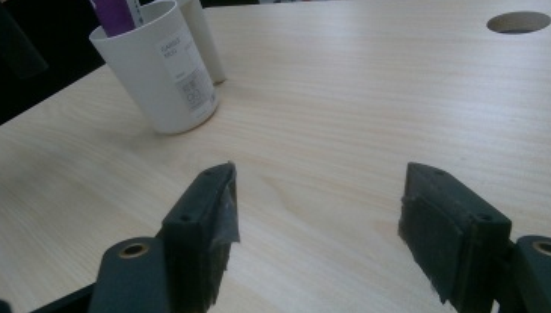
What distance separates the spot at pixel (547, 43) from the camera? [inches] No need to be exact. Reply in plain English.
10 inches from the camera.

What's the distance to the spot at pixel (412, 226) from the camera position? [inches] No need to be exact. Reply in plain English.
About 4 inches.

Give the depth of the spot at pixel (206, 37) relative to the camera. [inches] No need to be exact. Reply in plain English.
It's about 13 inches away.

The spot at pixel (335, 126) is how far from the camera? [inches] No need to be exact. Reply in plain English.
Roughly 10 inches.

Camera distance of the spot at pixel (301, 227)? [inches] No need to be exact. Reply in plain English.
Looks like 8 inches.

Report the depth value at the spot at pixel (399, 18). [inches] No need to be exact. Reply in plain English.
About 15 inches.

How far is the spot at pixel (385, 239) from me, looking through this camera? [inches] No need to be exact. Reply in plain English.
I'd estimate 7 inches.

